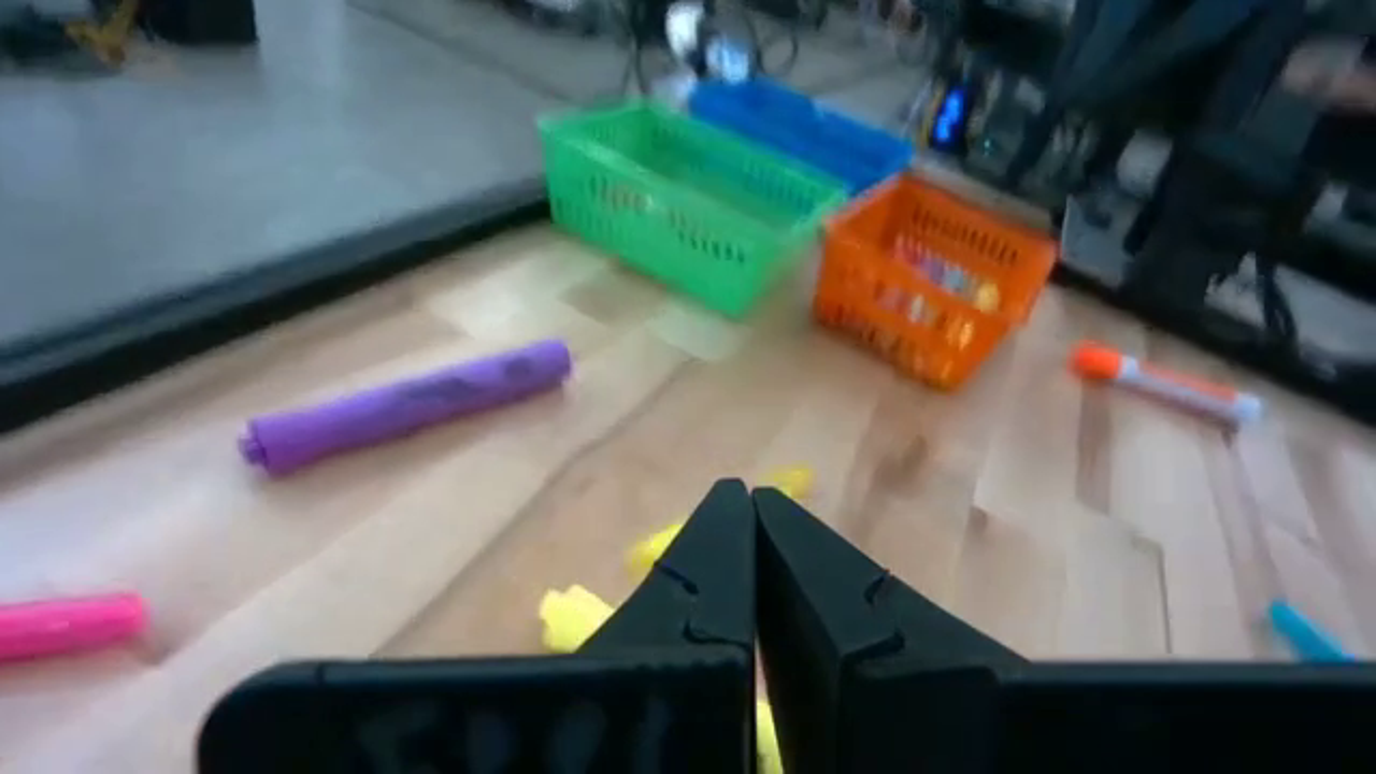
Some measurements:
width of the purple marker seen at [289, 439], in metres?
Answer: 0.018 meters.
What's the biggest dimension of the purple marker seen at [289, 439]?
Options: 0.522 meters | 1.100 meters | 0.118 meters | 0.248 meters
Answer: 0.118 meters
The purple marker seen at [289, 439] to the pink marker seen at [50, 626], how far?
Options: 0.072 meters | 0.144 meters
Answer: 0.072 meters
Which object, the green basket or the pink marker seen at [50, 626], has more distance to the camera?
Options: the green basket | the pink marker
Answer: the green basket
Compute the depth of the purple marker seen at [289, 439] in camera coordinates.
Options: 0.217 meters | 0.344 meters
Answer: 0.217 meters
